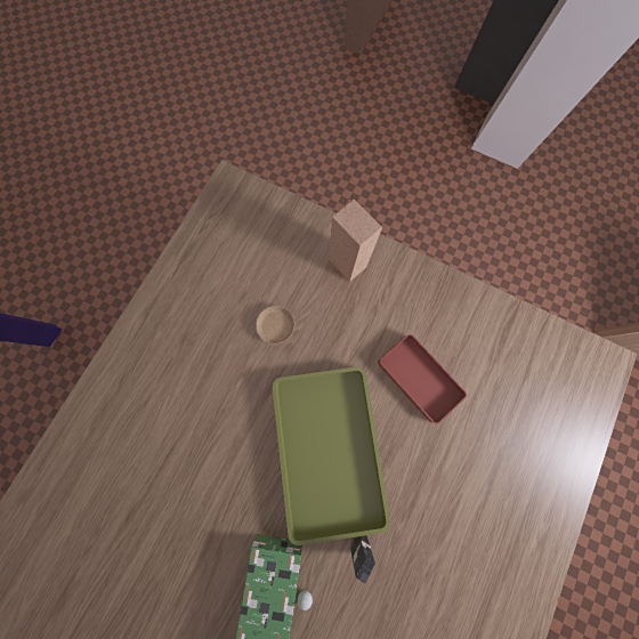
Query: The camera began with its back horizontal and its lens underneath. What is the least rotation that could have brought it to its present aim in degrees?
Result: 11
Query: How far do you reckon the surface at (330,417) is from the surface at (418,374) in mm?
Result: 222
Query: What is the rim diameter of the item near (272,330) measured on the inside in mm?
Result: 87
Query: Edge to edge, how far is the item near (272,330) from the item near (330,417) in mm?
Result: 77
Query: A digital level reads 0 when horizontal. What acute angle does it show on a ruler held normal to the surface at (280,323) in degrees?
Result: 90
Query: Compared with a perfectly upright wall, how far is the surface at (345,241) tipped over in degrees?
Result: 0
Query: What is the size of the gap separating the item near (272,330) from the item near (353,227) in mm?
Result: 159
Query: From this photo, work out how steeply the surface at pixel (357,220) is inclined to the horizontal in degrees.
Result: 0
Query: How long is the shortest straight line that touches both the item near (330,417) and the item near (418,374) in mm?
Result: 40
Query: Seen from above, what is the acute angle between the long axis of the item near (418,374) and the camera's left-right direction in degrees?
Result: 49
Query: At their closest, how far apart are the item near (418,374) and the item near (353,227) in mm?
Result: 184
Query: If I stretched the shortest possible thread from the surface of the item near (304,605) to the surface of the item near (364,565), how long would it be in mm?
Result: 113
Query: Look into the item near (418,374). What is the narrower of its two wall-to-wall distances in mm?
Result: 94
